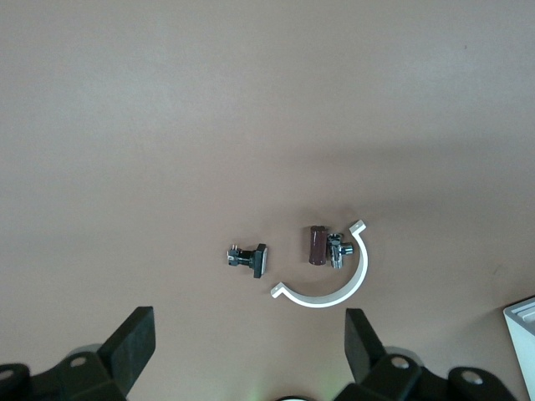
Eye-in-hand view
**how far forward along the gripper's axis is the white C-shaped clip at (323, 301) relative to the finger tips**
39.2 centimeters

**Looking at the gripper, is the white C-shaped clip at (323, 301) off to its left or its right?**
right

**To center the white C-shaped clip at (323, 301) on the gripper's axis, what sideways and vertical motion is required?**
10.4 centimeters to the right / 14.3 centimeters down

